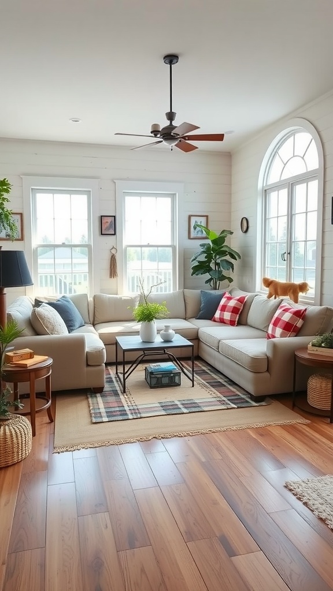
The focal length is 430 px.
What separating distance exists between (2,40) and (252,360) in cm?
324

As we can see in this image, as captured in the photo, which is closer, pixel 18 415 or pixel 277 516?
pixel 277 516

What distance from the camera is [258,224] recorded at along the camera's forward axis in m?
5.77

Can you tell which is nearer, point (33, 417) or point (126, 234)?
point (33, 417)

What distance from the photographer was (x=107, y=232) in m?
6.12

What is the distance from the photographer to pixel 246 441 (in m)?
3.12

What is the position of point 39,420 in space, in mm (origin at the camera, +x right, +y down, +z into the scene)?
(-1062, 1043, 3588)

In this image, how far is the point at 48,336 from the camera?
405 cm

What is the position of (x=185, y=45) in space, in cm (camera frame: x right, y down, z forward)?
(14, -191, 328)

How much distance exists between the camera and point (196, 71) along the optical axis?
12.2 feet

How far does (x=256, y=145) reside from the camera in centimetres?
570

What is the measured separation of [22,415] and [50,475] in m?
0.73

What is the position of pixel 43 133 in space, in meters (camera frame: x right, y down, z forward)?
(-1.56, -2.06, 5.45)

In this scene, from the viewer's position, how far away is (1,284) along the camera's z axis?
10.5ft

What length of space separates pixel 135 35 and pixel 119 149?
3024 millimetres

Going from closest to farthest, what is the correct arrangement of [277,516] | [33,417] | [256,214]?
[277,516], [33,417], [256,214]

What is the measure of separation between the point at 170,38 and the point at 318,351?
8.95ft

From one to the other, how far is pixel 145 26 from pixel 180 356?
11.9 feet

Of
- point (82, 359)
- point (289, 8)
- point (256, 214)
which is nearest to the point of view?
point (289, 8)

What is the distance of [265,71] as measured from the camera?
3730 millimetres

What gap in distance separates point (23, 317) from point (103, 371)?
93 centimetres

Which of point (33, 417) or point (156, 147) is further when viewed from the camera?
point (156, 147)

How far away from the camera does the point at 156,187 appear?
6262 mm
